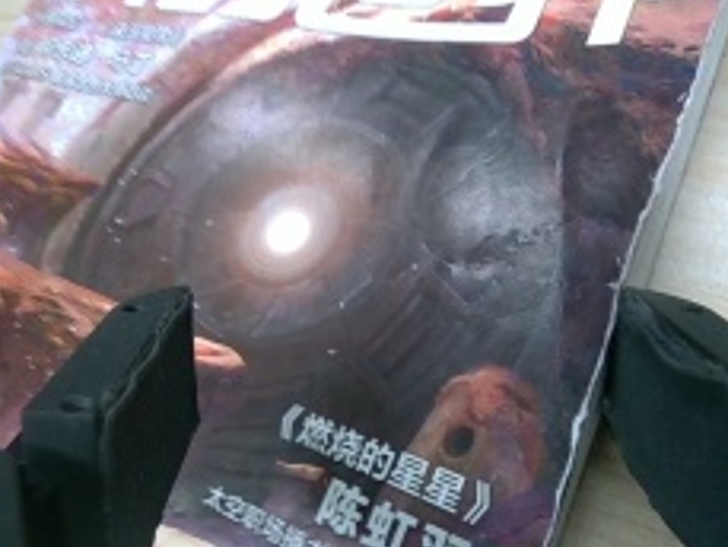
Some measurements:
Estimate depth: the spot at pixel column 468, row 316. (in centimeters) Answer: 12
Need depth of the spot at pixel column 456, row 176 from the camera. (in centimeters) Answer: 13
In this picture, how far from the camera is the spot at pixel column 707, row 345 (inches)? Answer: 3
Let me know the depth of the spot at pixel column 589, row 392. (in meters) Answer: 0.10
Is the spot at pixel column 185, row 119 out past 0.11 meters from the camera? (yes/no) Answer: yes
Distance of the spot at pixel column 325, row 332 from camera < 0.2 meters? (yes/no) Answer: yes
